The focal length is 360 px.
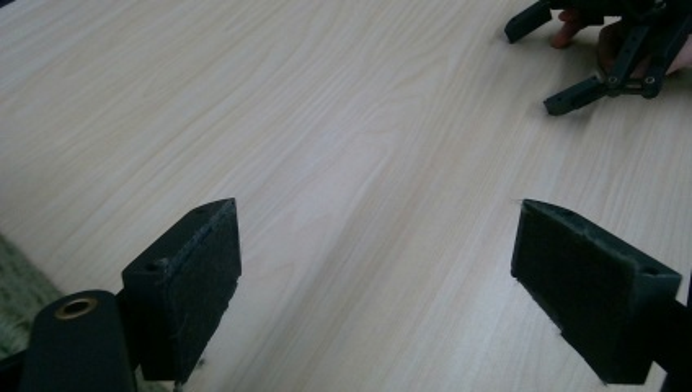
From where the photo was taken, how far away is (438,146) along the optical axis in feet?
0.934

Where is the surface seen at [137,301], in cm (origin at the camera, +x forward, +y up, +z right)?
(6.4, -1.9, -3.8)

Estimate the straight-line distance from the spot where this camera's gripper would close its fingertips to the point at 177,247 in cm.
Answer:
6.1

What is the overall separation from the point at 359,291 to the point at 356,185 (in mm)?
77

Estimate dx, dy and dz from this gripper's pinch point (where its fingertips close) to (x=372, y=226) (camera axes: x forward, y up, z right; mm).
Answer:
(134, -13, 9)

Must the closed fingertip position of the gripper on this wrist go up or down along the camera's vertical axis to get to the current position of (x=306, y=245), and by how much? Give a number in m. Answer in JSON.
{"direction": "down", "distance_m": 0.026}

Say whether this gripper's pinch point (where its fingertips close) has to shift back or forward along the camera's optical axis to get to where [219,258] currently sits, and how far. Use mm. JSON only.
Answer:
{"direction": "back", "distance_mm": 28}

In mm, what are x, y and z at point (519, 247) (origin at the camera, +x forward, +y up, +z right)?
(94, -14, 46)

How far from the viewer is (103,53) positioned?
30.7cm

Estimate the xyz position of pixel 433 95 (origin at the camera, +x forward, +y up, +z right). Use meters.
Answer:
(0.310, 0.088, 0.076)

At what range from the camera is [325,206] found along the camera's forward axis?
0.827 feet

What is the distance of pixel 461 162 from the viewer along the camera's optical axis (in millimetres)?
279

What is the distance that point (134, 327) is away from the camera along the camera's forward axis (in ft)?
0.215

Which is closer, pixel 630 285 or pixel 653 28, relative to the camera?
pixel 630 285

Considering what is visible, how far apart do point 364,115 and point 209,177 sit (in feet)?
0.431

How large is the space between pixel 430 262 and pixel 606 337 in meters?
0.171

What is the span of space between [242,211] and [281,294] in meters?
0.065

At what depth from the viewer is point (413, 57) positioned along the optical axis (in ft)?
1.084

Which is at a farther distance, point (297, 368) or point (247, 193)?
point (247, 193)

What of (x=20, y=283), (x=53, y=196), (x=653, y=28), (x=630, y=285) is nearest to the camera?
(x=630, y=285)

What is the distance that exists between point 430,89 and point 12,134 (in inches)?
13.03

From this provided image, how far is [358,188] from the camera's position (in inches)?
10.28

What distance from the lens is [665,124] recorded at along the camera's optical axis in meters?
0.313

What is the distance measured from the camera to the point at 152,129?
272 millimetres

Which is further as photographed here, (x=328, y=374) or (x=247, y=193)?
(x=247, y=193)

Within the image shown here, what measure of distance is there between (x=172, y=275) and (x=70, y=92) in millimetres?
306

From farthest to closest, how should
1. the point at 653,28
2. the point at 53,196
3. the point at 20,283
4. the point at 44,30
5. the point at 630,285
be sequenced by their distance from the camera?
the point at 44,30 → the point at 653,28 → the point at 53,196 → the point at 20,283 → the point at 630,285
